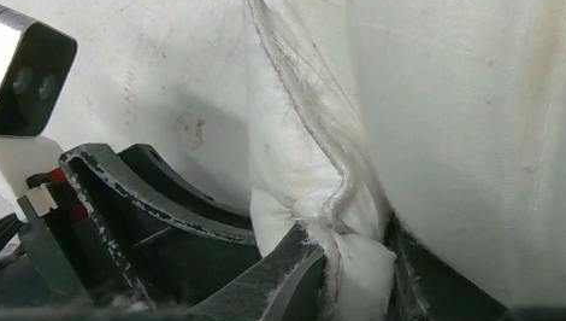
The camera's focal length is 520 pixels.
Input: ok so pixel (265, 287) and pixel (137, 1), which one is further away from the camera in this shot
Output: Pixel (137, 1)
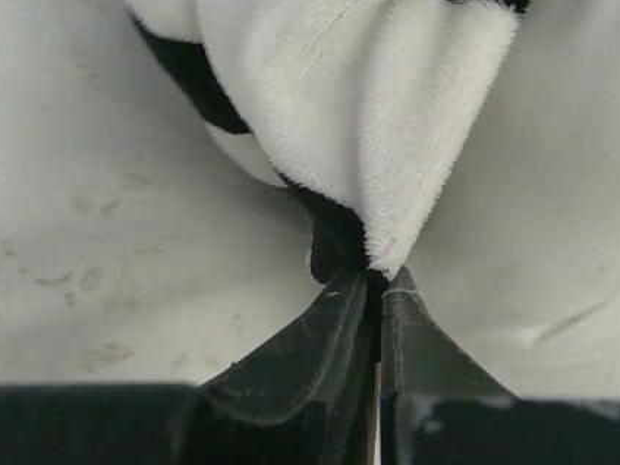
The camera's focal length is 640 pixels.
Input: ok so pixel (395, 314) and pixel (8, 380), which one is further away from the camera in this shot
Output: Pixel (8, 380)
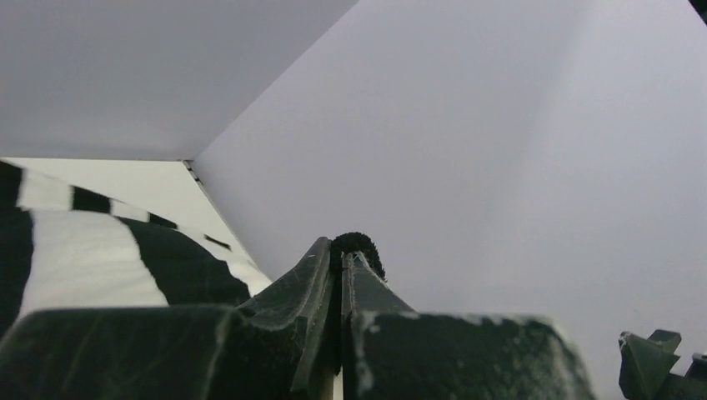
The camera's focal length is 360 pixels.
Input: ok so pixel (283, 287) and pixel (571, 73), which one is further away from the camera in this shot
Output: Pixel (571, 73)
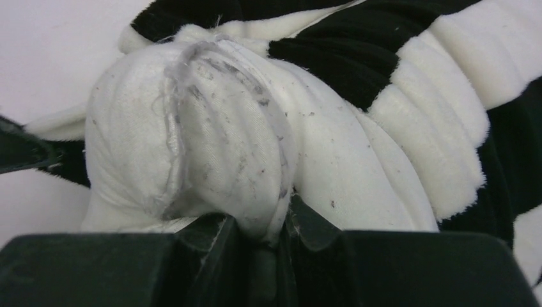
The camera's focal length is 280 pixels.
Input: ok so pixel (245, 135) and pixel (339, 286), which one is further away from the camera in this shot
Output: Pixel (245, 135)
